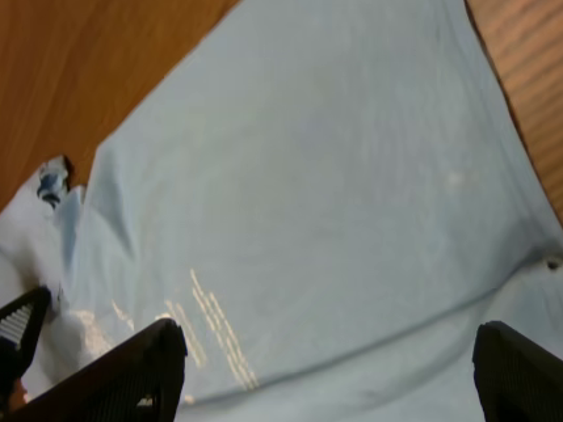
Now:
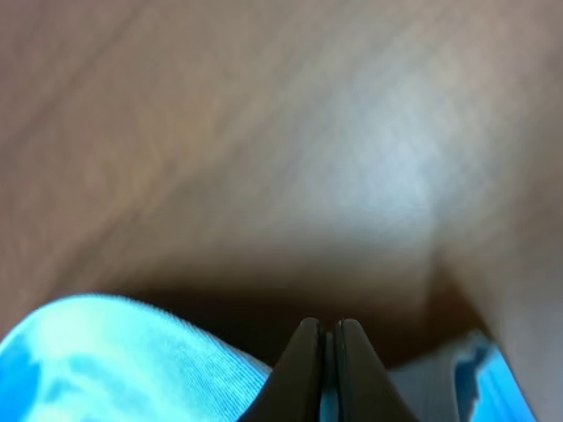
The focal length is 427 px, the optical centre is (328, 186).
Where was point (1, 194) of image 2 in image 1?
[97, 55]
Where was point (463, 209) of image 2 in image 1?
[500, 12]
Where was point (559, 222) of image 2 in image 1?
out of view
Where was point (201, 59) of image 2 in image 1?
out of view
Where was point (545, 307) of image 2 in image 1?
out of view
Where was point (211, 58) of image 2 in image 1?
out of view
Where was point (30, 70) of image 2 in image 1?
out of view
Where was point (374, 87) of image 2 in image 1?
out of view
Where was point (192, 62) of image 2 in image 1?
out of view
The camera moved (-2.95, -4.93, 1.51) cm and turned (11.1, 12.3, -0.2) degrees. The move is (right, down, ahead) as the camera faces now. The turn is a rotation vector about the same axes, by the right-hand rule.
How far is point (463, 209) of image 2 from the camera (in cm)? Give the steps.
Match in image 1: (500, 12)
Lens distortion: small
Corrected for the turn = (500, 12) rotated by (-11.1, -12.3, 0.2) degrees = (394, 110)
Parallax in y = 110 - 209 = -99 px
Pixels from centre = 110 - 186 = -76 px
Depth = (focal length · move down - pixels from centre · move ahead) / parallax = (427 · (-4.93) - (-76) · 1.51) / (-99) = (-2105.11 - (-114.76)) / (-99) = -1990.35 / (-99) = 20.1 cm
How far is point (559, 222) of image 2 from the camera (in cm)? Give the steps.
Match in image 1: out of view, so can't triangulate
Depth by eye ≈ 18.8 cm
